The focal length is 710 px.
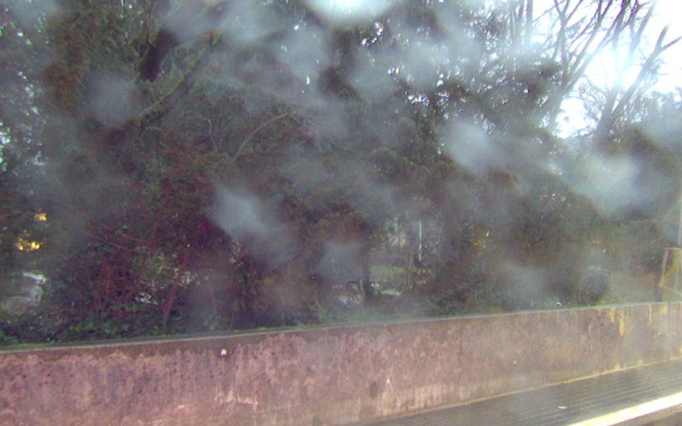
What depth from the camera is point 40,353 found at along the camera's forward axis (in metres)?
6.05

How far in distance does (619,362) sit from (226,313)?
5304mm

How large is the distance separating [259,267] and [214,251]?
1.19m

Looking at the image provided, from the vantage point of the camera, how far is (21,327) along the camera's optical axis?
708cm

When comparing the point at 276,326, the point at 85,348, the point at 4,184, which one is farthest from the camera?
the point at 276,326

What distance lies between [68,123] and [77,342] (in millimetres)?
2114

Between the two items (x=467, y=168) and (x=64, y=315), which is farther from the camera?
(x=467, y=168)

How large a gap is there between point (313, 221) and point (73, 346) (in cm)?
264

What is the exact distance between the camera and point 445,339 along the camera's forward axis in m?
6.72

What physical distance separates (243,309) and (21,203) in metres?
2.33

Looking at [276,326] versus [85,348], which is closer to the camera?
[85,348]

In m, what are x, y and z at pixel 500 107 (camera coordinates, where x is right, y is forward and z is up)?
(2.27, 10.56, 1.45)

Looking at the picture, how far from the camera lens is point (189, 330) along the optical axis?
6741mm

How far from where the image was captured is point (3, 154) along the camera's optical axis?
607cm

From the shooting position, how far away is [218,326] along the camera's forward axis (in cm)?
694

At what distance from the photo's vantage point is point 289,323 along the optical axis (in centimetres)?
732

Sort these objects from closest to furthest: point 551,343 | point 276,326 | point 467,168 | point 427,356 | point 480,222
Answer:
point 427,356, point 276,326, point 551,343, point 467,168, point 480,222

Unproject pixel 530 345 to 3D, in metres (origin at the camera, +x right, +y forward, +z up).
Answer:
(2.04, 7.81, -1.39)

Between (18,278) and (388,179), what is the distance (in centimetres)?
446

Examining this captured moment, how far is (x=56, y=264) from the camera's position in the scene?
6.78 meters

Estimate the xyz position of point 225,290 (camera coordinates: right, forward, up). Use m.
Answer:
(-1.17, 7.07, -0.75)

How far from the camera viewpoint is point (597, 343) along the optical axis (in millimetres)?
8896
